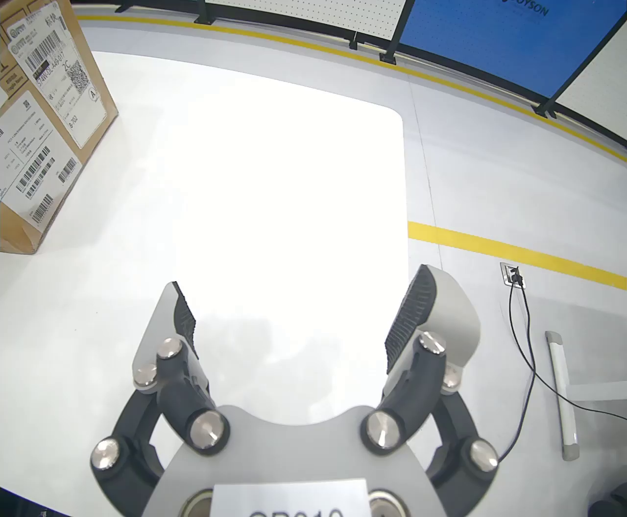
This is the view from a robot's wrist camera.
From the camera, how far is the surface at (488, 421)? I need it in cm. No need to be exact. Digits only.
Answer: 78
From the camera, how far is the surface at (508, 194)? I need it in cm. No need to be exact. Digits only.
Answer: 133
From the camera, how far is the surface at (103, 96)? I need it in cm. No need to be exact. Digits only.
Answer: 29
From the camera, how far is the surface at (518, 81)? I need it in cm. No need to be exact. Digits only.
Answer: 183
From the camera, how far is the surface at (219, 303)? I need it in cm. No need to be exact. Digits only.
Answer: 23
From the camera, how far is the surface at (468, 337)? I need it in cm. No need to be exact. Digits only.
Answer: 8
